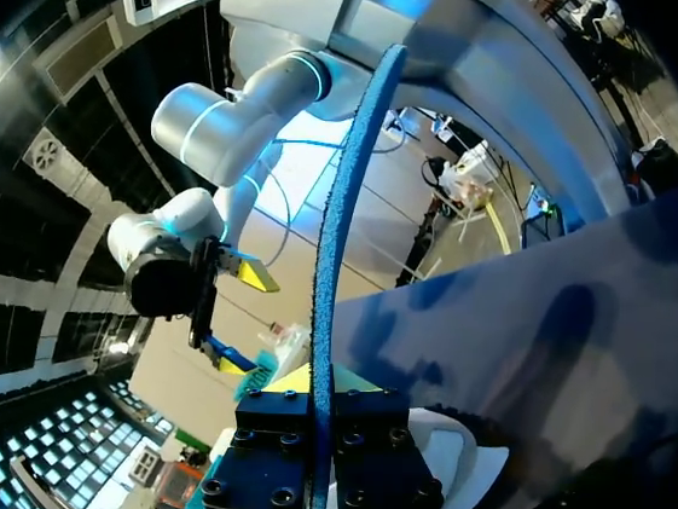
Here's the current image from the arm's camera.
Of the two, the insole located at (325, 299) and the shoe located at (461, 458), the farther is the shoe.
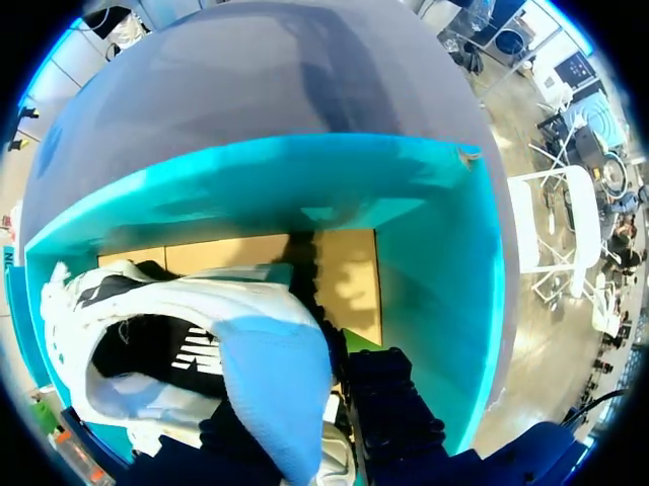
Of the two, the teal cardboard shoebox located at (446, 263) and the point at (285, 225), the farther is the point at (285, 225).
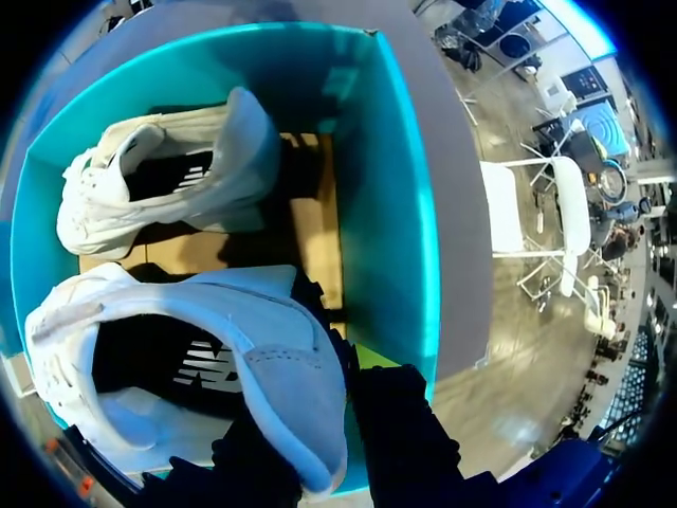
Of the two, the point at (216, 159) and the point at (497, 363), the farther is the point at (497, 363).
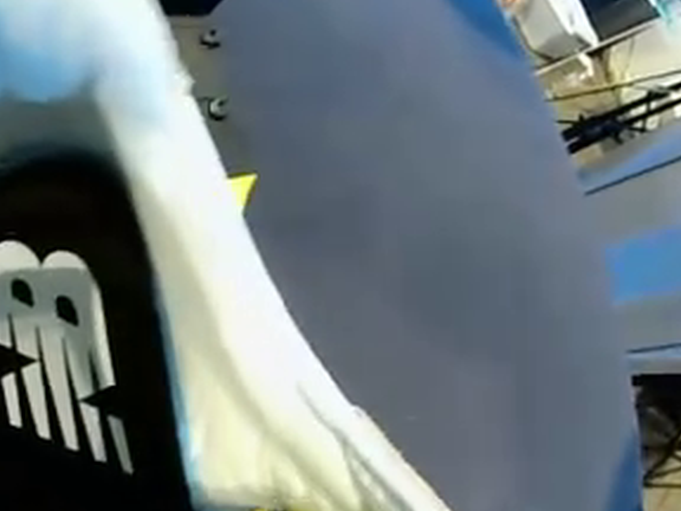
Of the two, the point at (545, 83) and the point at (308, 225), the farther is the point at (545, 83).
